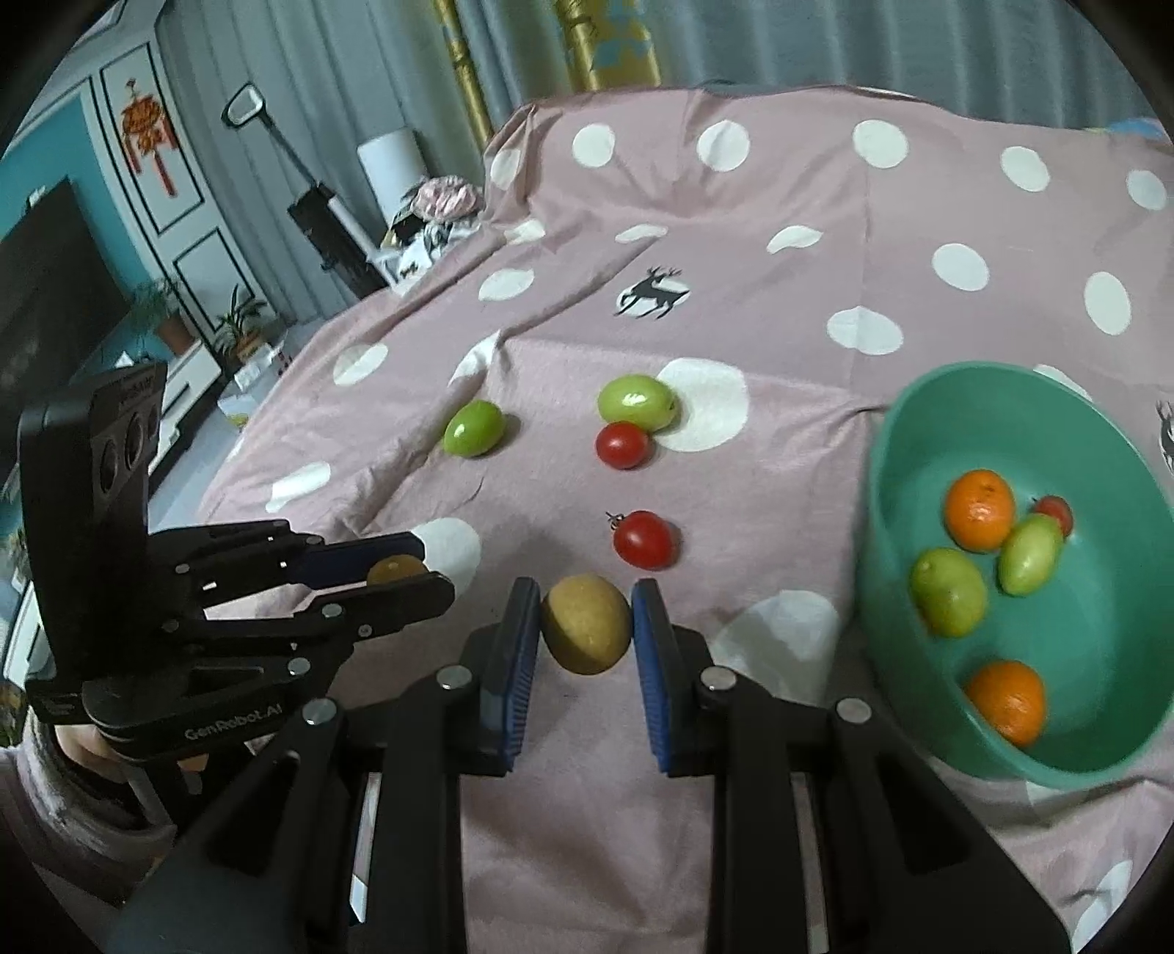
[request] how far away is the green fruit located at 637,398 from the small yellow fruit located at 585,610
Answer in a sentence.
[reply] From the small yellow fruit located at 585,610 to the green fruit located at 637,398 it is 185 mm.
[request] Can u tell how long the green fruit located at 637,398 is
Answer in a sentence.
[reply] The estimated length of the green fruit located at 637,398 is 50 mm.
